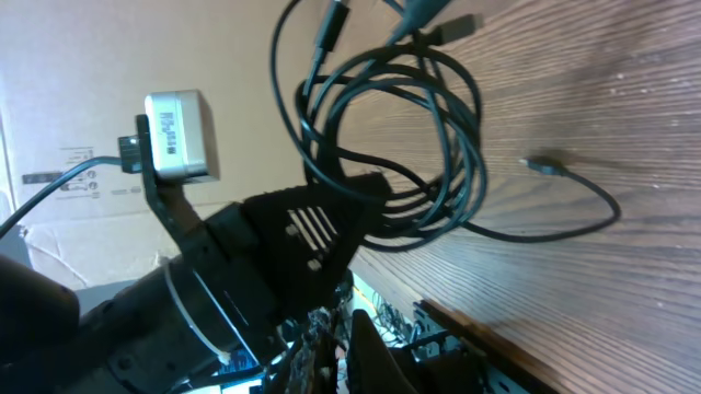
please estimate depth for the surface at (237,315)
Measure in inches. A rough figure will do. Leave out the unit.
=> 6
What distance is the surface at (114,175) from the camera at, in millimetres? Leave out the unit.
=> 788
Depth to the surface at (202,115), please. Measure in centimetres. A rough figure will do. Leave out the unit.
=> 17
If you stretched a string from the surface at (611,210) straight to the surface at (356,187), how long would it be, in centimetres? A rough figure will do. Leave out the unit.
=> 21
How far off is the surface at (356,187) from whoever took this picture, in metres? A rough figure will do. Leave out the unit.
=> 0.20
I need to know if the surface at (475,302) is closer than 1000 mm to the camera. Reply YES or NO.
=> YES
